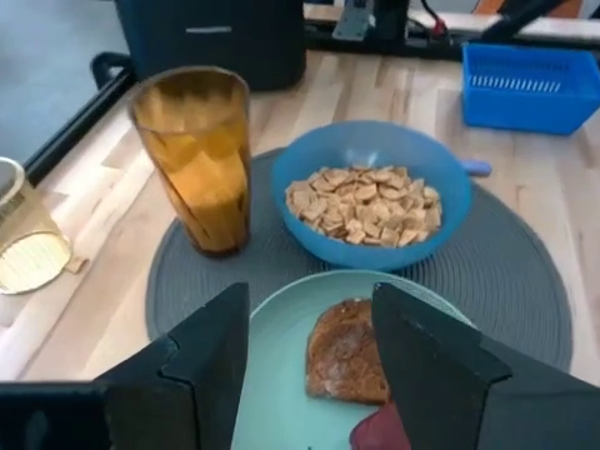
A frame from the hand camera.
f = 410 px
- Which direction, left or right in the image, do you nudge the amber tumbler @ (189,106) to move it nearer the toast slice @ (344,374)?
[1] right [2] left
- [1] right
- To approach the amber tumbler @ (189,106) from the side facing the toast slice @ (344,374), do I come in from the right or left, in the camera view?
[1] left [2] right
- [2] right
